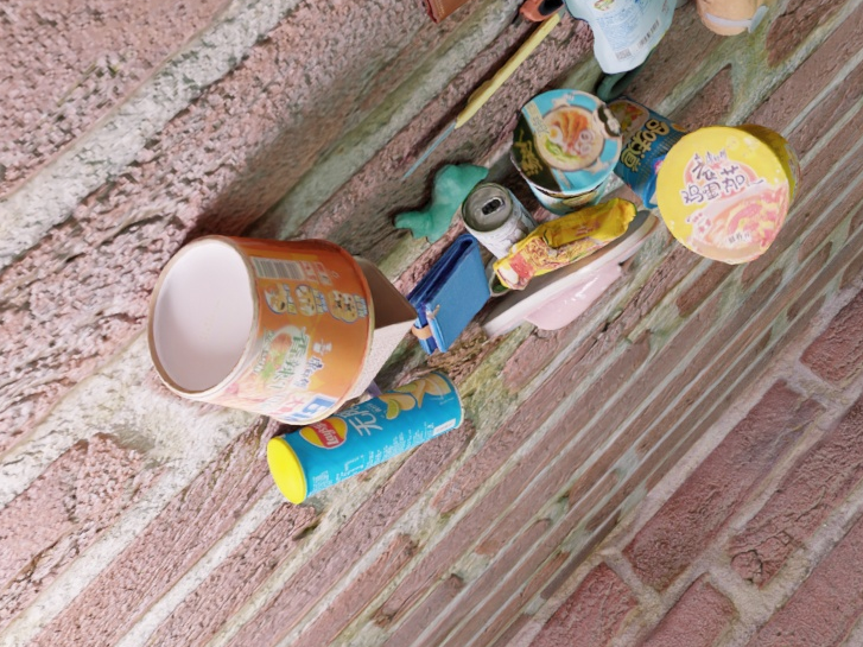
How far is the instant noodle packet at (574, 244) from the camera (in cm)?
110.7
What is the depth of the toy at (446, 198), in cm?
103.8
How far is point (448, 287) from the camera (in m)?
1.156
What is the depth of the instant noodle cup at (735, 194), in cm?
113.0
